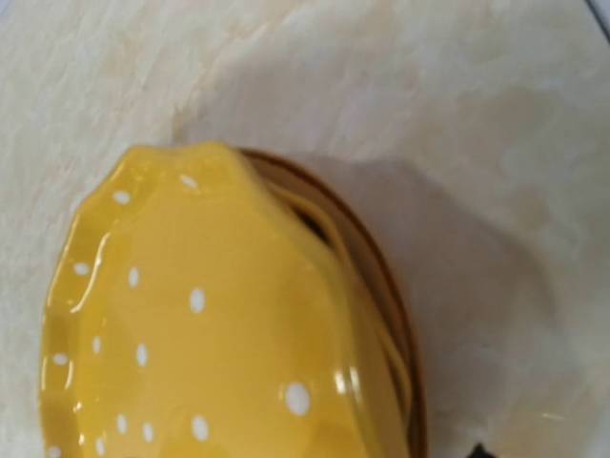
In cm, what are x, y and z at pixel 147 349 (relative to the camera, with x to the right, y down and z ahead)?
(-5.5, 4.3, 16.9)

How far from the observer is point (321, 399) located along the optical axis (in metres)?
0.11

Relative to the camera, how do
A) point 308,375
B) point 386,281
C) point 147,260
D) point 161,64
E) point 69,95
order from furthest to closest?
point 69,95 > point 161,64 > point 147,260 > point 386,281 > point 308,375

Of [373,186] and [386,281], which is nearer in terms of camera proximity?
[386,281]

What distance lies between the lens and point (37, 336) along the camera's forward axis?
31.3 centimetres

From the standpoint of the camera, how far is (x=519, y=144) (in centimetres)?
14.5

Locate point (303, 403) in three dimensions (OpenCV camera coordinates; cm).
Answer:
(0.1, 4.3, 11.7)

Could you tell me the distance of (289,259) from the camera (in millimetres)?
121

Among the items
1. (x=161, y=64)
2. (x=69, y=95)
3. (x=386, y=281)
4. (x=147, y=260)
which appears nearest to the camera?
(x=386, y=281)

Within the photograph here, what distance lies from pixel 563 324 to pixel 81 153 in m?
0.28

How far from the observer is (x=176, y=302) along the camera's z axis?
0.16 meters

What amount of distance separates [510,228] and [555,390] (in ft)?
0.17

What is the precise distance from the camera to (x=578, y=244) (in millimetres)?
134

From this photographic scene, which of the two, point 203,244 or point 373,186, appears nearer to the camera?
point 203,244

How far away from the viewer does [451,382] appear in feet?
0.51

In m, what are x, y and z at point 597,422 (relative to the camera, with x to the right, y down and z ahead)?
(0.090, 0.058, 0.128)

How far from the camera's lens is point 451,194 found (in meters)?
0.16

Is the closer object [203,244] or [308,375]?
[308,375]

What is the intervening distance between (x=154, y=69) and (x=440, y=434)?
22.2cm

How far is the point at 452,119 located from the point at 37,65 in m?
0.32

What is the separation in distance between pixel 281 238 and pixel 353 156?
0.07 m

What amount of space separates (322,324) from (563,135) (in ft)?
0.31

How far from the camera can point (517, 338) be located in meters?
0.14
